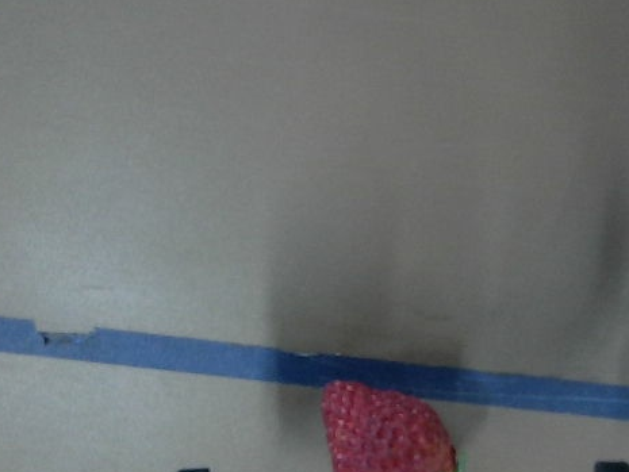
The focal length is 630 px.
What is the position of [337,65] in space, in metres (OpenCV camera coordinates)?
(0.006, -0.042, 0.155)

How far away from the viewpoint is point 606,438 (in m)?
0.168

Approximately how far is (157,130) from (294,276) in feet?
0.165

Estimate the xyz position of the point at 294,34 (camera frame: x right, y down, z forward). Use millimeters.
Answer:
(-5, -49, 154)

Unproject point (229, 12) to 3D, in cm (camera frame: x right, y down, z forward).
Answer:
(-2.0, -5.4, 15.4)

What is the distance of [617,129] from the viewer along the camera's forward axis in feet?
0.504

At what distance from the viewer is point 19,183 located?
164 mm

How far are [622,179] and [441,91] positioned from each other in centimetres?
5.1

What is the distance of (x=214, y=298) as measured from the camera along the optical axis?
0.546 ft

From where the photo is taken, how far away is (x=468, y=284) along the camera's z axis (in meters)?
0.162

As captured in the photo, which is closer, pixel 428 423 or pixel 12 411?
pixel 428 423

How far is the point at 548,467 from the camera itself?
0.558 feet

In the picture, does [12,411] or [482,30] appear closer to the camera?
[482,30]

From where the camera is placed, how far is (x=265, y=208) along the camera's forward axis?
0.530 feet

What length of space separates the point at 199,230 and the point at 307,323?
37 mm

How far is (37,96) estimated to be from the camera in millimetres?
160

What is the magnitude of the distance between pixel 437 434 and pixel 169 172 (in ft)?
0.305

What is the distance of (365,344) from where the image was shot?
167mm

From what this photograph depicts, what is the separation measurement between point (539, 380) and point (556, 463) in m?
0.025

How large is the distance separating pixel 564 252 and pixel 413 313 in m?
0.042
